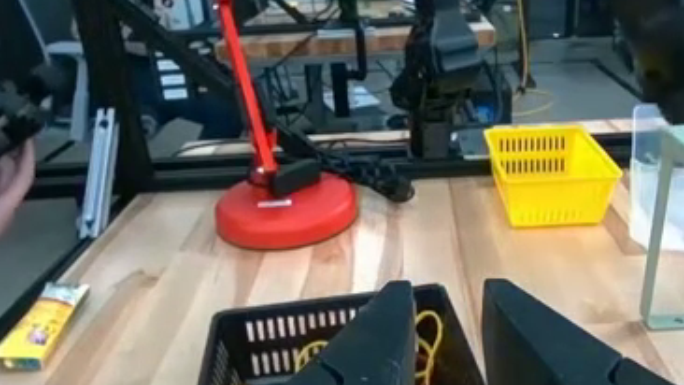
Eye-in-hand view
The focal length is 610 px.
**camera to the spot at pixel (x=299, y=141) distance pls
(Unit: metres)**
~0.692 m

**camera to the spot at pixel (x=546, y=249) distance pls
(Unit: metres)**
~0.546 m

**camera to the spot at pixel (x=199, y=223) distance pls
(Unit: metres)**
~0.667 m

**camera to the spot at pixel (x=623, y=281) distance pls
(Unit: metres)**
~0.486 m

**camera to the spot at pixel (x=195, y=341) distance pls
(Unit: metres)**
~0.475 m

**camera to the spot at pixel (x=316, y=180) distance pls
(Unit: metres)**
~0.660 m

